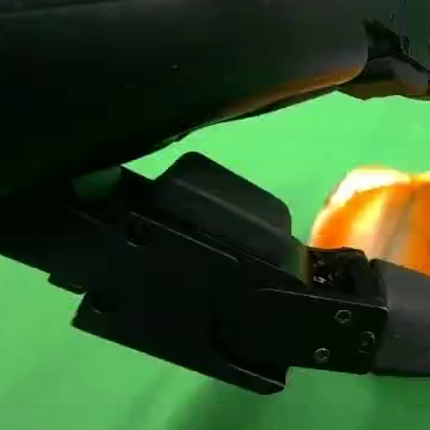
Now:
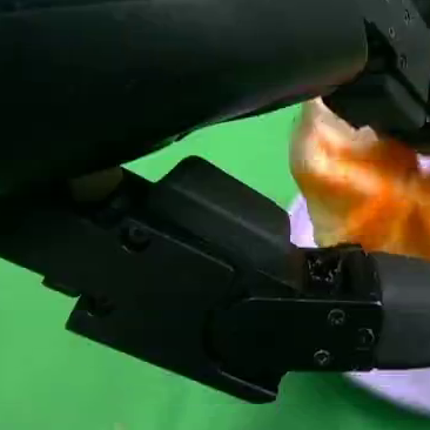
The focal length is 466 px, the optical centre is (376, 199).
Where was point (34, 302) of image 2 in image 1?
[302, 178]
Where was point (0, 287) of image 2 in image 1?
[271, 166]
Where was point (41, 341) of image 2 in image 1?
[314, 205]
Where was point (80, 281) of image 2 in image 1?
on the gripper
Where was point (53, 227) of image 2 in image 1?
on the gripper
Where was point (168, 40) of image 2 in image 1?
on the gripper
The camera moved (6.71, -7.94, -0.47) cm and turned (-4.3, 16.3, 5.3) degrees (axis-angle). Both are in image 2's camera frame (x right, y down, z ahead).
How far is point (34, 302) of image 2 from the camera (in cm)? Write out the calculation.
Match in image 1: (302, 178)
Lens distortion: too large to triangulate
Depth: about 24.6 cm
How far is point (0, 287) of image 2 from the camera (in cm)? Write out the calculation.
Match in image 1: (271, 166)
Lens distortion: too large to triangulate
Depth: about 25.5 cm
